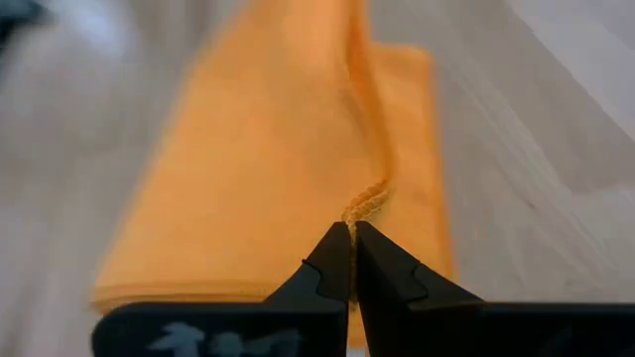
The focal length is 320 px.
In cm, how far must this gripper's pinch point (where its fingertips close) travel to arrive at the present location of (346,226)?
0.9

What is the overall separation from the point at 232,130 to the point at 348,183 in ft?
0.26

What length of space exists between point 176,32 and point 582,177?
0.31 meters

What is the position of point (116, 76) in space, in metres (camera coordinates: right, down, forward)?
(-0.160, -0.082, 0.253)

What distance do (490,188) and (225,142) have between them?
149 millimetres

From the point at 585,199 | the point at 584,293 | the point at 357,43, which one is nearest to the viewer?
the point at 584,293

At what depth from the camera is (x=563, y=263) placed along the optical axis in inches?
5.80

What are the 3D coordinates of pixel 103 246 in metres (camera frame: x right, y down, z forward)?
(-0.119, 0.037, 0.176)

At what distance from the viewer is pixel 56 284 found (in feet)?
0.55

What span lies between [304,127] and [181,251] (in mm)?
93

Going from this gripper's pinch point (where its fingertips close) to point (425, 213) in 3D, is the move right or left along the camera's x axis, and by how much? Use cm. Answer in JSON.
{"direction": "right", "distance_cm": 4.2}

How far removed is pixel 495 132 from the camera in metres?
0.19

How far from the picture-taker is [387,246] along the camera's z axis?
0.275 feet

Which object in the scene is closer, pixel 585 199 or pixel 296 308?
pixel 296 308

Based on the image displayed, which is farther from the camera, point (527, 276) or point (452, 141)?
point (452, 141)

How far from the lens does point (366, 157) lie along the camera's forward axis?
0.17 m

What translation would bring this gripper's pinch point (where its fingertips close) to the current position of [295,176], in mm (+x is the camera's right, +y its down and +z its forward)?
(-23, -21, 61)

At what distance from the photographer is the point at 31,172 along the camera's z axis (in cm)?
21.0

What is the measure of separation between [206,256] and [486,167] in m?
0.15

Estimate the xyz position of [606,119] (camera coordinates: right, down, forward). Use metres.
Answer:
(0.168, -0.035, 0.185)

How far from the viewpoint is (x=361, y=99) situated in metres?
0.19

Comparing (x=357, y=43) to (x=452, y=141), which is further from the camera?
(x=357, y=43)

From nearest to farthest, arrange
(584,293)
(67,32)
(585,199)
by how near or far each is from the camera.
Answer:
(584,293) < (585,199) < (67,32)

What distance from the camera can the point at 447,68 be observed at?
0.22m

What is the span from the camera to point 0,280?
17.2 cm

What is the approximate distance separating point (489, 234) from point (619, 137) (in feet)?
0.33

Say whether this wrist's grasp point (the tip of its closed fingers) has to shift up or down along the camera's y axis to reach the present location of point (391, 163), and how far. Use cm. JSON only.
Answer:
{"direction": "up", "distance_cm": 2.7}
